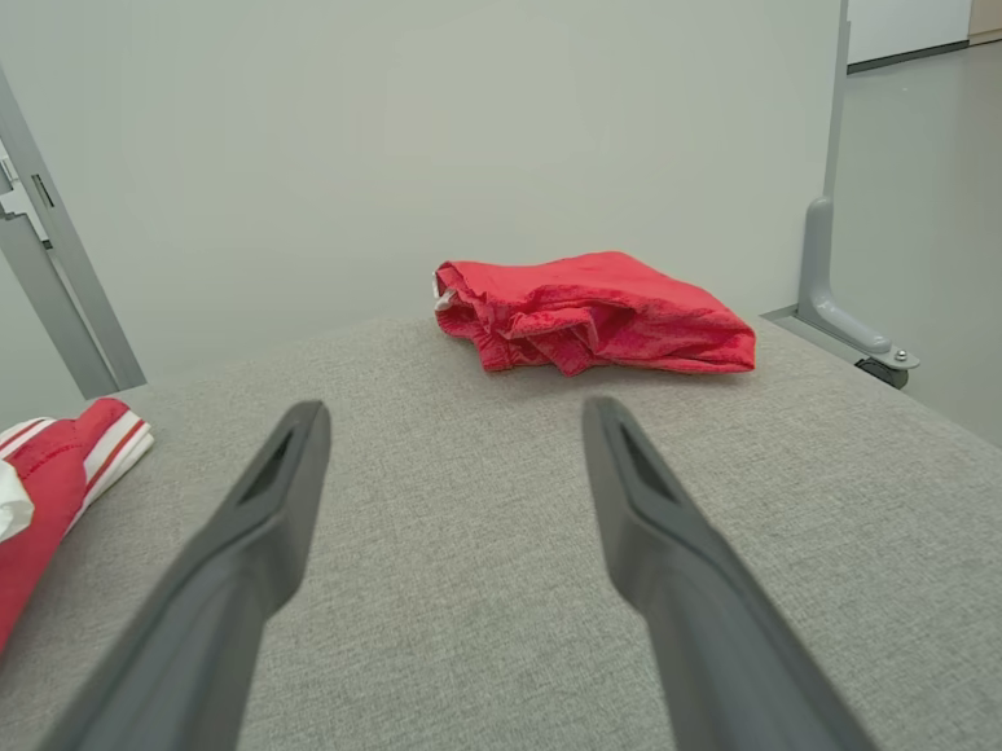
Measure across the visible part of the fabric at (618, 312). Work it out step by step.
Physical size ≈ 18.7 cm
Endpoints: (436, 314), (730, 311)
Size in the image = √((730 - 436)² + (314 - 311)²) = 294 px
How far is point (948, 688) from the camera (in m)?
0.19
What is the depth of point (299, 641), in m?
0.24
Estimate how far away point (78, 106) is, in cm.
64.5
